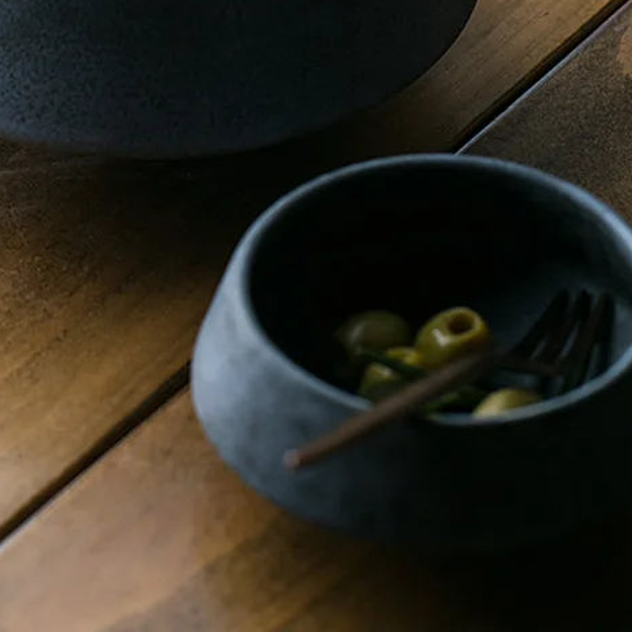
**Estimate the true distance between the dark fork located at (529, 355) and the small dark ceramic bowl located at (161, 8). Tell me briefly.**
About 12.6 cm, straight-line.

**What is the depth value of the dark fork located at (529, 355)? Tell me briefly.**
It's roughly 64.0 cm from the lens.

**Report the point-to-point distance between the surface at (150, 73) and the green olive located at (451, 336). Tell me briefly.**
approx 10.5 cm

